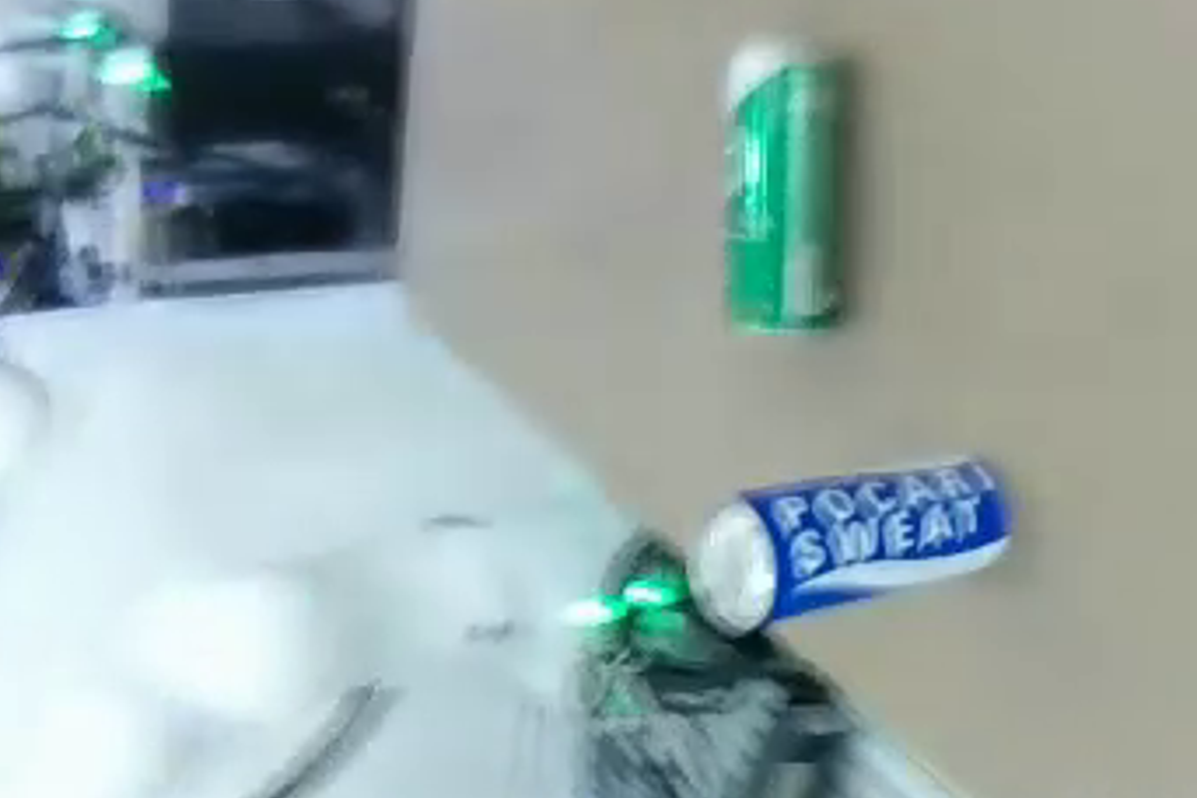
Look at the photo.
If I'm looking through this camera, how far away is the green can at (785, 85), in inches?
~21.2 in.
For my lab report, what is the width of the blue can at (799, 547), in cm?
~4.9 cm.
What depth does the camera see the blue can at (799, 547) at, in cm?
~47.3 cm.
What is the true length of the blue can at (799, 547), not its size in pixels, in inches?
~5.6 in.
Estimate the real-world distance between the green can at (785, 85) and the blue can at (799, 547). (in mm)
~214 mm.
